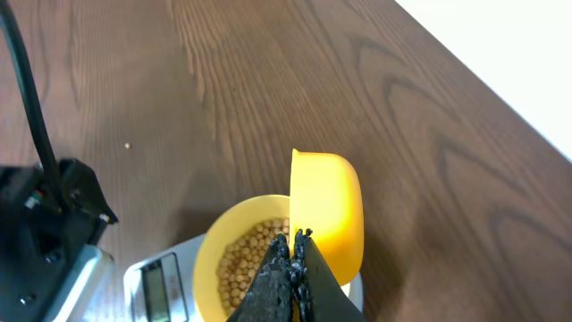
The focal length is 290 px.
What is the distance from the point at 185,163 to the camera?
376 millimetres

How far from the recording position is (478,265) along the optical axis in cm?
27.7

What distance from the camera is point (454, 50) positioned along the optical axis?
40.5cm

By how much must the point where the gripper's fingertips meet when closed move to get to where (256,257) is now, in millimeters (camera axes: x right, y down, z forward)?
(-24, 53, 165)

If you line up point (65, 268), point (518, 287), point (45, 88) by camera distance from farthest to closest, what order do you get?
point (45, 88)
point (518, 287)
point (65, 268)

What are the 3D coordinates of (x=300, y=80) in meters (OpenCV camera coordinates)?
(0.025, -0.115, 0.419)

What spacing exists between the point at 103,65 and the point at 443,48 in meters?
0.55

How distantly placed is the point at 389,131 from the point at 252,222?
0.21m

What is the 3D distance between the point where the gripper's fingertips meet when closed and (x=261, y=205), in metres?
0.15

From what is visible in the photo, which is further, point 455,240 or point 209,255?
point 455,240

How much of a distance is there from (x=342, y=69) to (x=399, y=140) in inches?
5.44

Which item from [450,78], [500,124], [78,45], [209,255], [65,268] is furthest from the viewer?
[78,45]

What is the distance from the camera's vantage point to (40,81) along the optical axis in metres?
0.49

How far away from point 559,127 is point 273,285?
0.40 m

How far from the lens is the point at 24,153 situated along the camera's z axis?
1.382 feet

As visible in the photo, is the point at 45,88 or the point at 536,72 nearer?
the point at 536,72

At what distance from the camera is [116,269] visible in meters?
0.32

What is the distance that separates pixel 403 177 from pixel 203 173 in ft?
0.79

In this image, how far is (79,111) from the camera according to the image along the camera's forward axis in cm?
44.7

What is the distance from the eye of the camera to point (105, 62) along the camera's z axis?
0.50m

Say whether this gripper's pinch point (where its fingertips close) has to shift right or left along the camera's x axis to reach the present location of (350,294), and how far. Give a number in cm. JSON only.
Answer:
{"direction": "right", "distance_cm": 5.7}

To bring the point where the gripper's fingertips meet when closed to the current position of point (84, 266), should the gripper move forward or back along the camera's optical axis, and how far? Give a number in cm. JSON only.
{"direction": "forward", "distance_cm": 6.2}

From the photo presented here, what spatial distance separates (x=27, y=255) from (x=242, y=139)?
257 millimetres

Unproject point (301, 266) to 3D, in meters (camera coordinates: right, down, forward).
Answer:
(0.005, 0.028, 0.077)

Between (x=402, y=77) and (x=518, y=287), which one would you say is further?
(x=402, y=77)

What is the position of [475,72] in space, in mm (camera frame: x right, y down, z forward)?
(258, -118, 386)

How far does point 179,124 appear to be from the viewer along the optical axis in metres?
0.41
